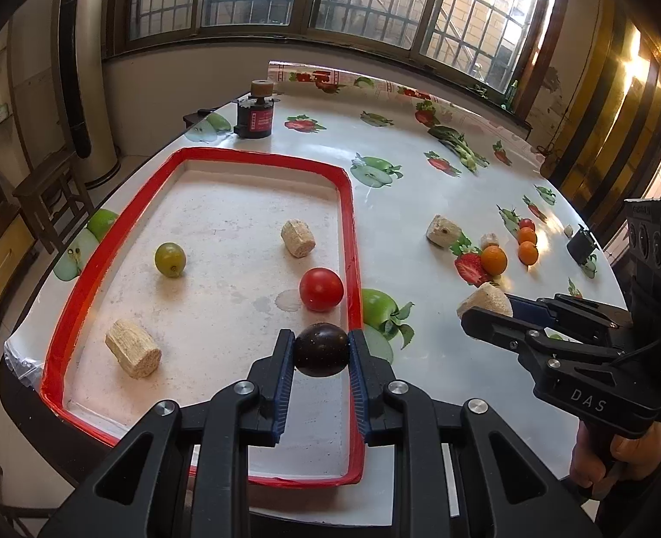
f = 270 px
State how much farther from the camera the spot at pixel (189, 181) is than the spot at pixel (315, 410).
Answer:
111 millimetres, approximately.
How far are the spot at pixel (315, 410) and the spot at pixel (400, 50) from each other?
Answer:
~1577 millimetres
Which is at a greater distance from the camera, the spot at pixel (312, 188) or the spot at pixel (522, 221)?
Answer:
The spot at pixel (522, 221) lies farther out.
